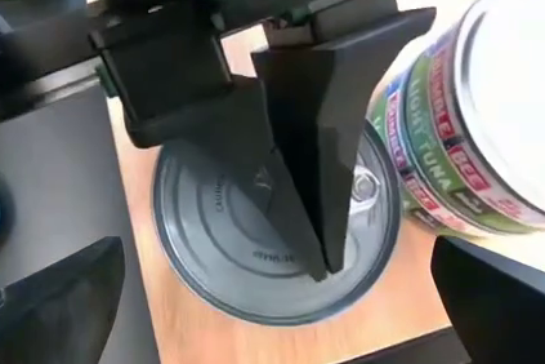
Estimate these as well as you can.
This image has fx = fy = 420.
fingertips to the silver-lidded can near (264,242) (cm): 3.0
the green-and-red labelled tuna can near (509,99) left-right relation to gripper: right
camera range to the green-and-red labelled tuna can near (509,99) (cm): 12.8
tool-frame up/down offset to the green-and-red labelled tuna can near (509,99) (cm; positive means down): -3.6
